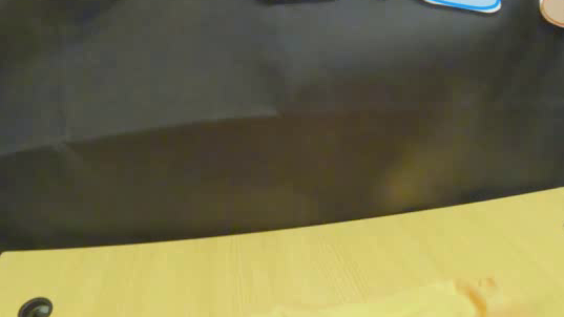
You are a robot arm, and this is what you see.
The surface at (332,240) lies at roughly 17.6 in from the camera.
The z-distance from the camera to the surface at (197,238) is 18.0 in.
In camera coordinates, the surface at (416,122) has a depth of 18.9 in.
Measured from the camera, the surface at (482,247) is 16.2 in away.
